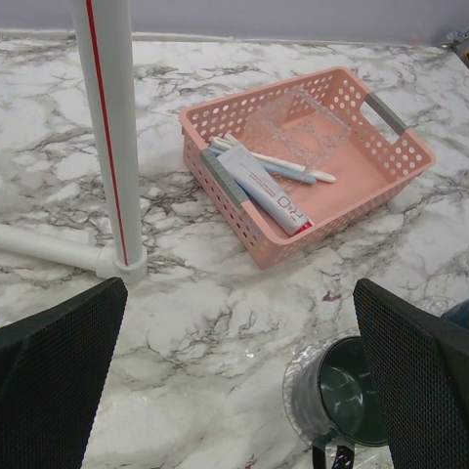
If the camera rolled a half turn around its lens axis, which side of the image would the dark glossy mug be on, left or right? left
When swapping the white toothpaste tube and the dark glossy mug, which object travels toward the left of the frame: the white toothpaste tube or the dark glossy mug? the dark glossy mug
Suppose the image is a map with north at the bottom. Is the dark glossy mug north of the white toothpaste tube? yes
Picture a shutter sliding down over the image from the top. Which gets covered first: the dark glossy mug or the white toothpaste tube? the white toothpaste tube
